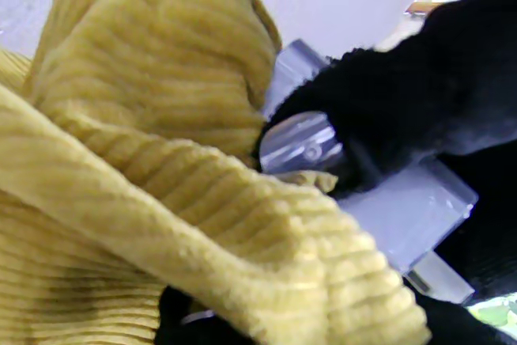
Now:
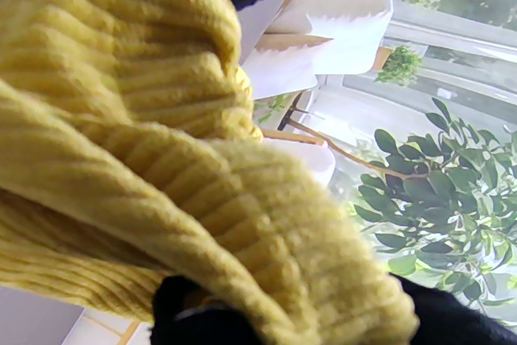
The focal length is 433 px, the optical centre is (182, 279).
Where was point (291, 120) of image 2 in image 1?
hidden
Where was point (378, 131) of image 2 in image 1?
hidden
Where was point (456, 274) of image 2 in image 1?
out of view
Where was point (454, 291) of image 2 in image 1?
out of view
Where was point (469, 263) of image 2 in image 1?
out of view
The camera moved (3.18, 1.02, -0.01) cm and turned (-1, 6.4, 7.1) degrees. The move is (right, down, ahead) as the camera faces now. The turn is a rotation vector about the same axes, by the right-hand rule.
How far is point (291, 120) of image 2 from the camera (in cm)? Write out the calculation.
Same point in image 1: hidden, so can't triangulate
Depth ≈ 63.9 cm
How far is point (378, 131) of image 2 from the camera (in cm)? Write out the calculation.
Same point in image 1: hidden, so can't triangulate
Depth ≈ 60.9 cm
